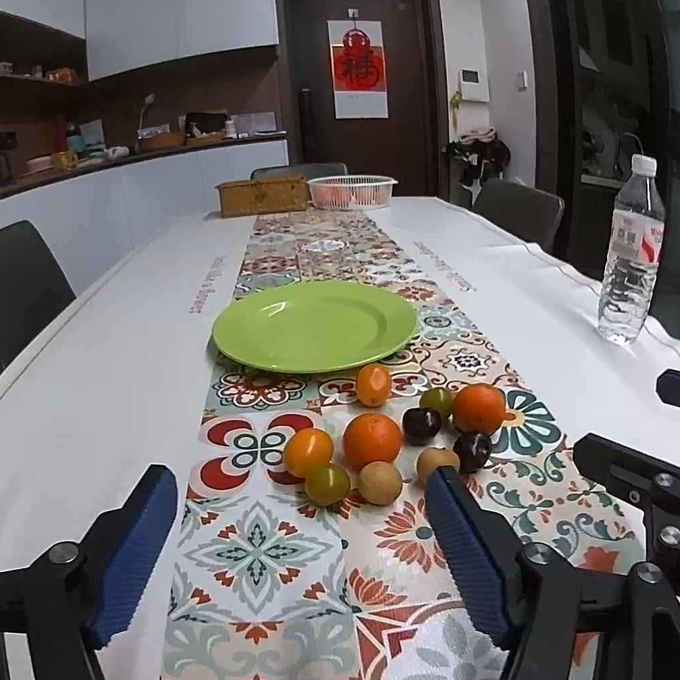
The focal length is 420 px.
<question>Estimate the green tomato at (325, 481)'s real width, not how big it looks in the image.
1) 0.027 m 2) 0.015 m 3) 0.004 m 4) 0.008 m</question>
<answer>1)</answer>
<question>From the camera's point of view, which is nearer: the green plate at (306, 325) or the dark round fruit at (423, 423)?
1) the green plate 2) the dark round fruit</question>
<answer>2)</answer>
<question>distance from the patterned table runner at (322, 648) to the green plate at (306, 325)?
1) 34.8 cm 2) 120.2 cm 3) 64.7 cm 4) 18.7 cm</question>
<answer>1)</answer>
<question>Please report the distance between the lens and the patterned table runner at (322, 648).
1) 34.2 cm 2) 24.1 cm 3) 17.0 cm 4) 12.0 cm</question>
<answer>3)</answer>
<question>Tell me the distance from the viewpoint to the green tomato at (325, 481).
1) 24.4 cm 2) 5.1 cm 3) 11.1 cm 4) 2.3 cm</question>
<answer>1)</answer>
